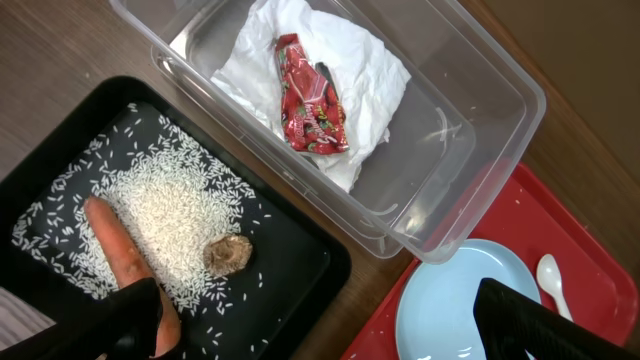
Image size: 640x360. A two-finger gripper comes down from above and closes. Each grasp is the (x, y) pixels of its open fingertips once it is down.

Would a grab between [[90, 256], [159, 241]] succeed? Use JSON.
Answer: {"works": true}

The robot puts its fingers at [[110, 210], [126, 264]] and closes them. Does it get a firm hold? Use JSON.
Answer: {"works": false, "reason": "too_narrow"}

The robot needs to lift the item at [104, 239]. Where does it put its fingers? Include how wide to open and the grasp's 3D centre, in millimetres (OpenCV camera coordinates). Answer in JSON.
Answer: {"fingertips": [[92, 250], [140, 225]], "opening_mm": 44, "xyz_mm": [-181, 51, 286]}

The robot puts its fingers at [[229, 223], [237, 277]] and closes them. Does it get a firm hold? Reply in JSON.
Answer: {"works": true}

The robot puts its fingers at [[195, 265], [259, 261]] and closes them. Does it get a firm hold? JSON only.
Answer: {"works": true}

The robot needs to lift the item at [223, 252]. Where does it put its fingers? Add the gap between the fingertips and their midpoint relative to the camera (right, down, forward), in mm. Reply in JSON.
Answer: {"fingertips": [[194, 244], [259, 257]], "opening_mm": 62, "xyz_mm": [-88, 67, 307]}

